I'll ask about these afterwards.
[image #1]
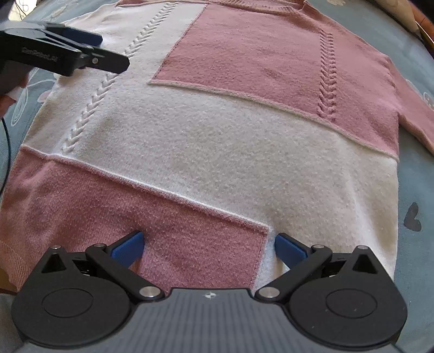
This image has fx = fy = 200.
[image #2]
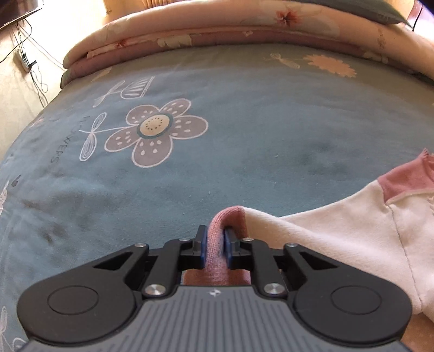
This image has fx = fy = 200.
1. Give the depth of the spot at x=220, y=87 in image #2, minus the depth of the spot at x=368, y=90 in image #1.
0.174 meters
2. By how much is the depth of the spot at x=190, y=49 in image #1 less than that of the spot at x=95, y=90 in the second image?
0.283 meters
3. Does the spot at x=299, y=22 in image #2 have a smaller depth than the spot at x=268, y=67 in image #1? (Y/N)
N
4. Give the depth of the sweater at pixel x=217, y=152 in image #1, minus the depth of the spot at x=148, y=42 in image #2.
-0.429 meters
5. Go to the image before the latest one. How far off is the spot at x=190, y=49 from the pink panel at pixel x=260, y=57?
0.078 meters
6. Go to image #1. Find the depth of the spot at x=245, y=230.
0.140 meters
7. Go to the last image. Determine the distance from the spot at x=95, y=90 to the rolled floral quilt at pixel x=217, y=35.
0.420 meters
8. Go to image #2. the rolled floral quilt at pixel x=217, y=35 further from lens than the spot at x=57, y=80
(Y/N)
N
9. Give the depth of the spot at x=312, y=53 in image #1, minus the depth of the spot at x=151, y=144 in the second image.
-0.081 meters
